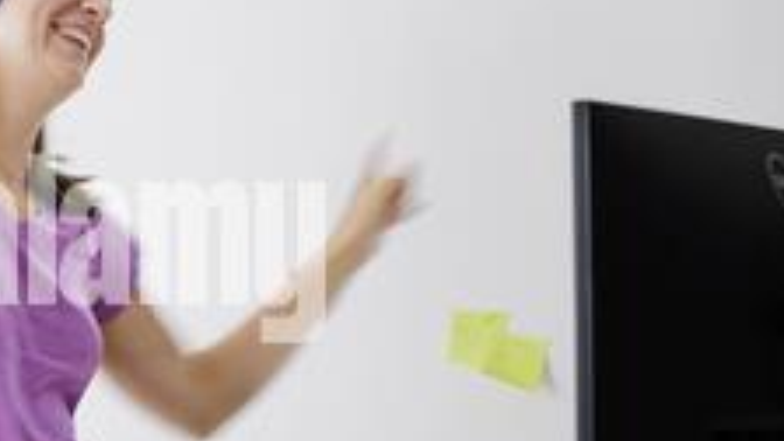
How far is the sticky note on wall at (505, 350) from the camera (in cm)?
274.2
